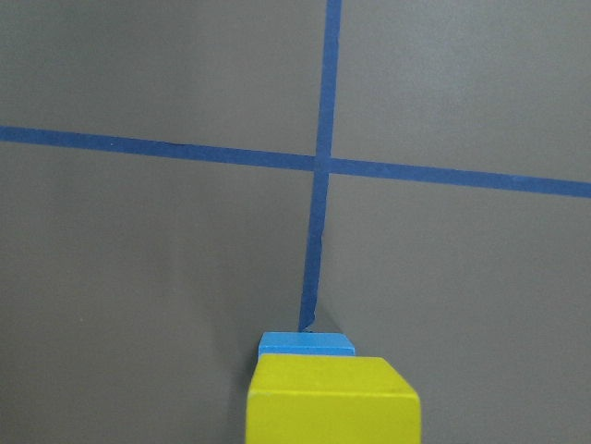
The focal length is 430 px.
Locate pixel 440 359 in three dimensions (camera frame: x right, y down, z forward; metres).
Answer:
(0.090, 0.085, 0.268)

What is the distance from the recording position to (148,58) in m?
0.282

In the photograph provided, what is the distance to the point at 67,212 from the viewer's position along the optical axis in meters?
0.274

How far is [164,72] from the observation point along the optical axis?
0.281 m

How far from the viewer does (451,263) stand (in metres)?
0.273

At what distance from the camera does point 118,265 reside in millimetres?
272

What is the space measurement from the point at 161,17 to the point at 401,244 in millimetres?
217

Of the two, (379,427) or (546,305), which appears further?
(546,305)

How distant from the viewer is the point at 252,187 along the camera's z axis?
27.6 cm

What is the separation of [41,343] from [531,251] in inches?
12.43

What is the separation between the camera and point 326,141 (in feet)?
0.913

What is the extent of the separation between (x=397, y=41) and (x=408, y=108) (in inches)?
1.81

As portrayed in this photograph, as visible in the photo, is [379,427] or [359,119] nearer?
[379,427]

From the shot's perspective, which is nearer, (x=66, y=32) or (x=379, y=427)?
(x=379, y=427)

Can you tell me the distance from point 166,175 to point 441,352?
0.208 metres

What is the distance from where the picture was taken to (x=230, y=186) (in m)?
0.276

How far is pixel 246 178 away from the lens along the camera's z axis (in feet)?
0.907

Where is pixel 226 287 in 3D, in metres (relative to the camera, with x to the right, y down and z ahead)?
(-0.043, 0.040, 0.271)

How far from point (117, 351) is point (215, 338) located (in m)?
0.062

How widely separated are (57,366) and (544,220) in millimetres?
322

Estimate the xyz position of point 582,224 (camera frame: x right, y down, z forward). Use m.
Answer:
(0.184, 0.000, 0.275)
